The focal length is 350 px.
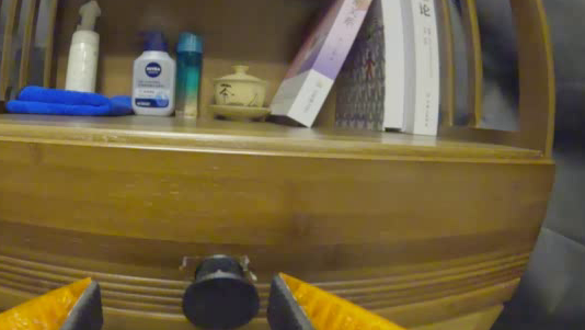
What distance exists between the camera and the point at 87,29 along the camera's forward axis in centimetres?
42.1

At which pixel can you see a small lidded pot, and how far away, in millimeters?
(240,92), 441 millimeters

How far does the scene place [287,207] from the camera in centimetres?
19.3

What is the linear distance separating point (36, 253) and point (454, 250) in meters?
0.274

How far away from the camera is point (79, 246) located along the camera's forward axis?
0.167m

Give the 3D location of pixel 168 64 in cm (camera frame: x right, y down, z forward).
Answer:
(-16.7, -16.2, 45.0)

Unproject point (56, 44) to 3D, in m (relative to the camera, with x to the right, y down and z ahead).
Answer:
(-0.358, -0.220, 0.431)

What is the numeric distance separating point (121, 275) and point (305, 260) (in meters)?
0.107

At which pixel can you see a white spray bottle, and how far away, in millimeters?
(83, 48), 416 millimeters

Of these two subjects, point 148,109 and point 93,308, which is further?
point 148,109

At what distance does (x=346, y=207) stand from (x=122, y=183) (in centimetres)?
12.6

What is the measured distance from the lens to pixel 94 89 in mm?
447

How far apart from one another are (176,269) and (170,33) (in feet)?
1.433

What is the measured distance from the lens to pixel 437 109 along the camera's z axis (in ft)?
1.280

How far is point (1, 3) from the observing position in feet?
0.844

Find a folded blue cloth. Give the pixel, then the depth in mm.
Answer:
(64, 101), 338 mm

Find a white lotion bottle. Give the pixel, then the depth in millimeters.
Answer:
[155,76], 447 millimeters

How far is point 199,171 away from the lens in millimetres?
179

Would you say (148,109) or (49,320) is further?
(148,109)

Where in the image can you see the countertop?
(201,131)

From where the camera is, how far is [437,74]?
1.261ft

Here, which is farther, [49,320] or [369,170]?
[369,170]
